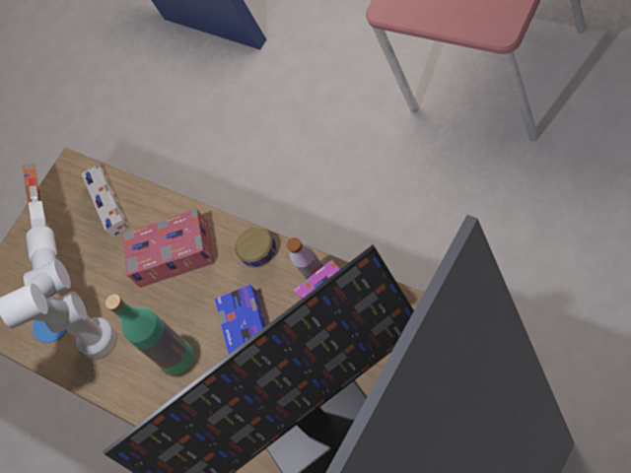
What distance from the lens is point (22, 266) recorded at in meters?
2.77

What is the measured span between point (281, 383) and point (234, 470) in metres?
0.24

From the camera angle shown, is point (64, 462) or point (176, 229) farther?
point (64, 462)

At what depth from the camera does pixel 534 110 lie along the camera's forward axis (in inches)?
134.49

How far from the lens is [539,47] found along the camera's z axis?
3508 millimetres

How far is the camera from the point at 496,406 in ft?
7.64

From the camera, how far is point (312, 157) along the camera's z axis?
11.775ft

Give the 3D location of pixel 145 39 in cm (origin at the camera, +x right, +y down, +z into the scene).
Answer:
(-57.5, -66.5, 402.4)

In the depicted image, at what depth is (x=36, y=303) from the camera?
2.26 metres

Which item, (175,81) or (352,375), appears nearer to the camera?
(352,375)

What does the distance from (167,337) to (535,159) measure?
137.9 centimetres

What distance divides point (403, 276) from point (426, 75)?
2.188 ft

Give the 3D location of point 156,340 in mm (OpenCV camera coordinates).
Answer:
(-318, 208, 2376)

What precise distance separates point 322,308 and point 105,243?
871mm

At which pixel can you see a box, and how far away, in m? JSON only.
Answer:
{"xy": [168, 248], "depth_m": 2.583}

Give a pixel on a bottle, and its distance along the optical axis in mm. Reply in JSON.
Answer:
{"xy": [152, 336], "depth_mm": 2360}

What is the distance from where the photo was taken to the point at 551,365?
305.8cm

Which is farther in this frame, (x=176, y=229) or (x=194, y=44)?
(x=194, y=44)

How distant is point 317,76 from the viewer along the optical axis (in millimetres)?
3721
